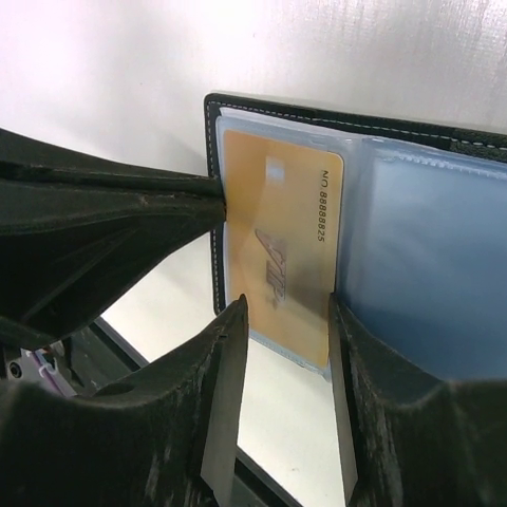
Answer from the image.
Operator: If the card holder at (488, 247) is the target, which direction of camera turn would worsen the aim, left or right?
Options: right | left
Robot: left
Operator: Should the operator aim the camera further left or right to push the card holder at (488, 247) out of the frame sooner?
Options: right | left
Robot: left
